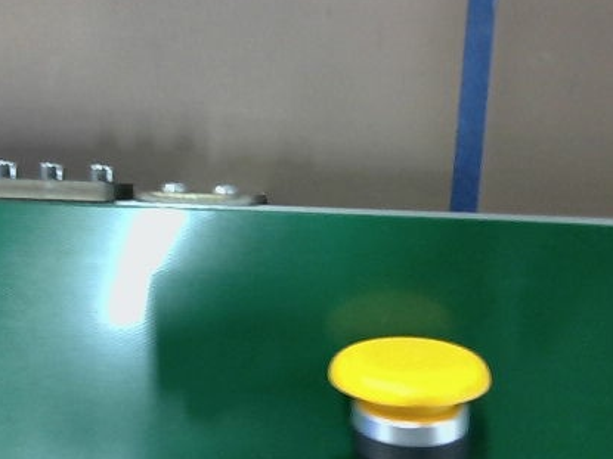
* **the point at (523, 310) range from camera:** 8 in.
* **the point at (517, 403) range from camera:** 8 in.
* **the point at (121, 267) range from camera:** 8 in.
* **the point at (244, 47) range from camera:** 10 in.
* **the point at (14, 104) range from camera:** 10 in.
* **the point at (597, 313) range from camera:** 8 in.
